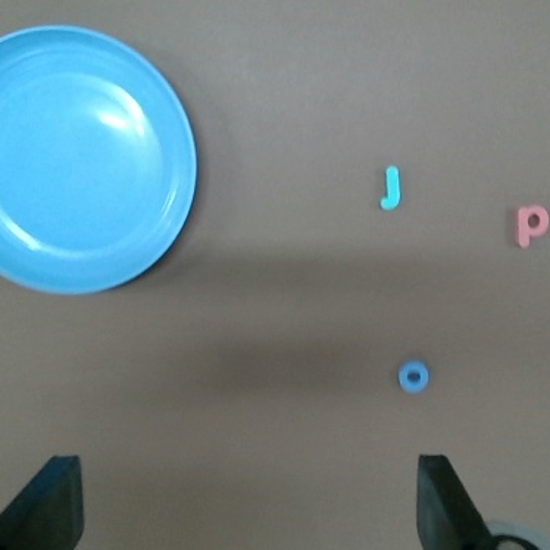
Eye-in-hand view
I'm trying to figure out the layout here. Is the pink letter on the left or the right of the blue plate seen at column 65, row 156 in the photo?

right

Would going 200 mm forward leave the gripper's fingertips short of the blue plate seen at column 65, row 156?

yes

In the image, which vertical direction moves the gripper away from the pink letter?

down

